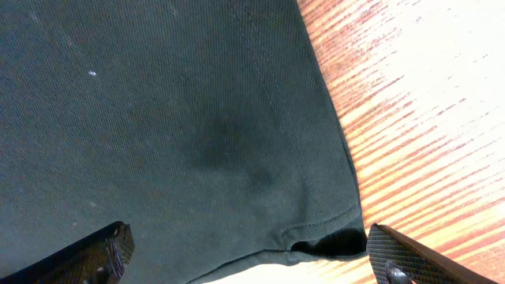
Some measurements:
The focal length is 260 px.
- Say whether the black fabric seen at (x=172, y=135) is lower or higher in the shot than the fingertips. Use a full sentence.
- The black fabric seen at (x=172, y=135) is higher in the shot.
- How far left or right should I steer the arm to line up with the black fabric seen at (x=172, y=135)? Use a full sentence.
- The side-to-side move that centers the gripper on the black fabric is 3.4 cm to the left.
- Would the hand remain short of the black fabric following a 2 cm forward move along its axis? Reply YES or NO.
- YES
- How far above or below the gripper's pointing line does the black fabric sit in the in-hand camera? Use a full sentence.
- The up/down move of the end effector in its own frame that lines it up with the black fabric is 2.7 cm up.
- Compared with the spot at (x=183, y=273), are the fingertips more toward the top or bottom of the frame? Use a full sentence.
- The fingertips are closer to the top edge than the spot at (x=183, y=273).
